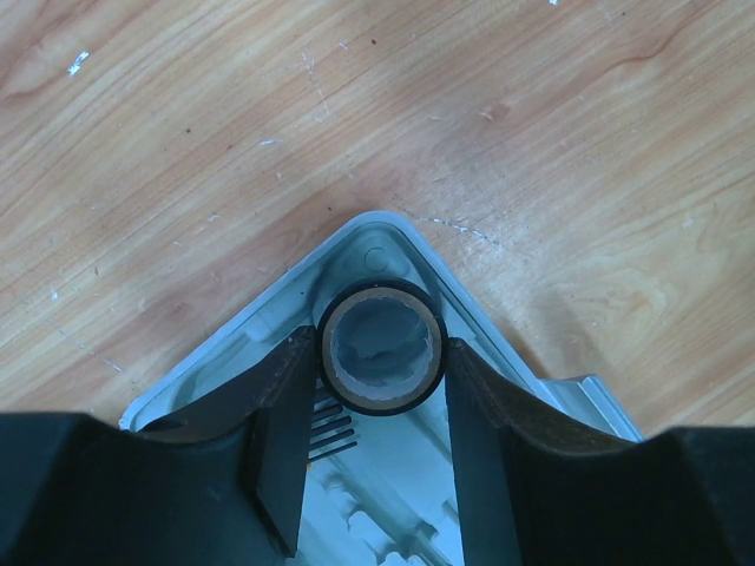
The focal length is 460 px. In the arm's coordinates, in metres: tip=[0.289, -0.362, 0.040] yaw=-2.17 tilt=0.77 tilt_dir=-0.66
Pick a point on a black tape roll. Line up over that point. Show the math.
Black tape roll: at (381, 330)
Where the gripper would land: (381, 336)
Error right in the image ≈ 0.000 m
Error up in the image ≈ 0.001 m
Image right, in the arm's axes = (cos(yaw), sin(yaw)) = (cos(-2.17), sin(-2.17)) = (-0.564, -0.826)
Image up, in the arm's axes = (-sin(yaw), cos(yaw)) = (0.826, -0.564)
Move = error right × image right + error up × image up = 0.000 × (-0.564, -0.826) + 0.001 × (0.826, -0.564) = (0.001, -0.001) m
New position = tip + move = (0.289, -0.362) + (0.001, -0.001) = (0.290, -0.363) m
Distance to move = √(0.001² + (-0.001)²) = 0.001 m
Lined up already (within 0.02 m)? 0.001 < 0.02, so yes
